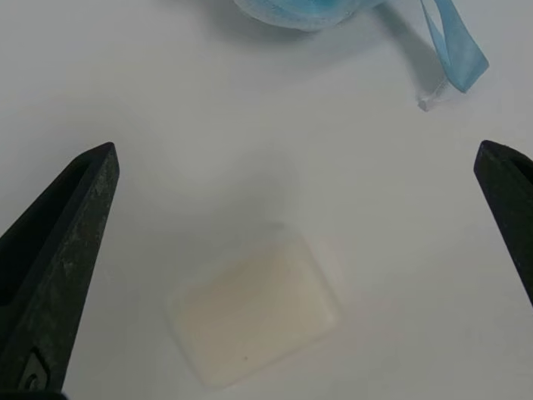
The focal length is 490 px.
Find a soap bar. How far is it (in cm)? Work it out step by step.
Pixel: (250, 314)
Edges: (229, 266), (276, 358)
Apparent size = √((276 − 229)² + (358 − 266)²) = 103 px
Real size ≈ 5.3 cm
Distance from the camera = focal length × real size ÷ apparent size = 490 × 5.3 ÷ 103 = 25.2 cm
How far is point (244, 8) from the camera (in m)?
0.250
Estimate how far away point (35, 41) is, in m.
0.342
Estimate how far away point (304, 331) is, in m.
0.250
